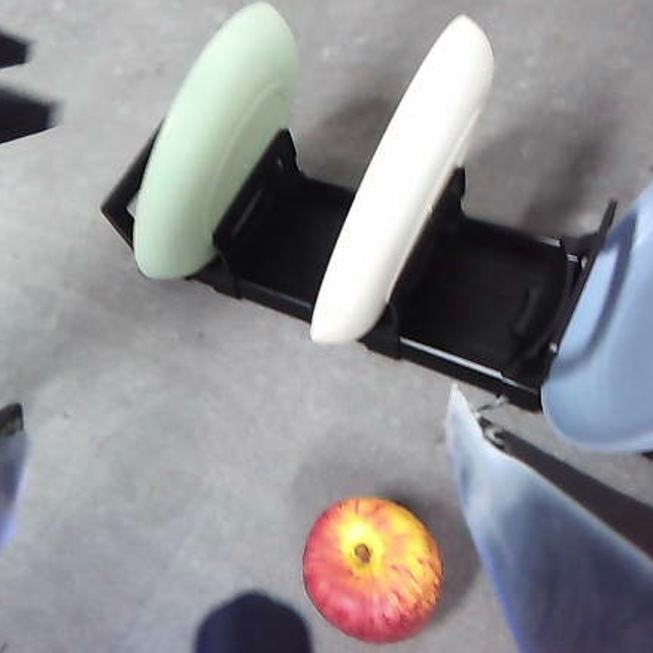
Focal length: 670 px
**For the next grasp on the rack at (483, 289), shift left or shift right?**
Right.

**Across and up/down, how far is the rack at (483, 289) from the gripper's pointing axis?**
Right 16.6 centimeters, then down 9.3 centimeters.

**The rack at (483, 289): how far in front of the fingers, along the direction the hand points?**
Approx. 31.7 centimeters.

